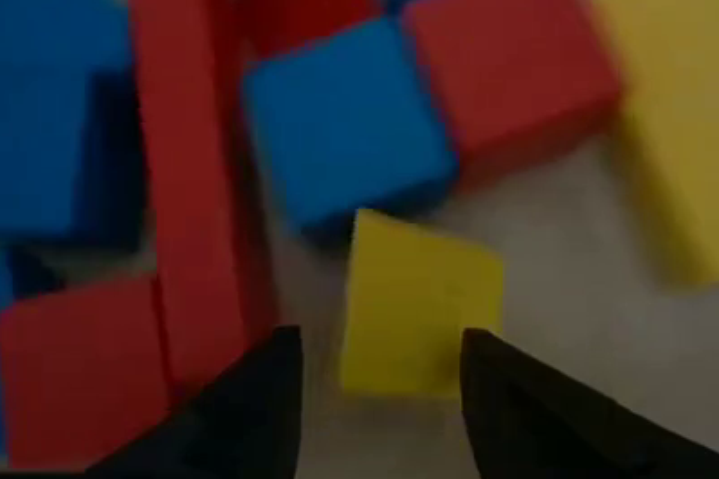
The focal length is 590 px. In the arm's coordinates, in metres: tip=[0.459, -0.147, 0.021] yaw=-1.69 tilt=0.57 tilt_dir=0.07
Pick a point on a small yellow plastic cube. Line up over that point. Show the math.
Small yellow plastic cube: at (418, 303)
Where the gripper would land: (388, 351)
Offset right in the picture ≈ 0.006 m
Offset up in the picture ≈ 0.009 m
Picture right, in the arm's axes = (cos(yaw), sin(yaw)) = (cos(-1.69), sin(-1.69)) = (-0.119, -0.993)
Picture up, in the arm's axes = (-sin(yaw), cos(yaw)) = (0.993, -0.119)
Move = offset right × picture right + offset up × picture up = 0.006 × (-0.119, -0.993) + 0.009 × (0.993, -0.119) = (0.008, -0.007) m
Goal = tip + move = (0.459, -0.147) + (0.008, -0.007) = (0.467, -0.154) m
Distance to move = √(0.008² + (-0.007)²) = 0.011 m
Lined up before moving (within 0.02 m)? 0.011 < 0.02, so yes
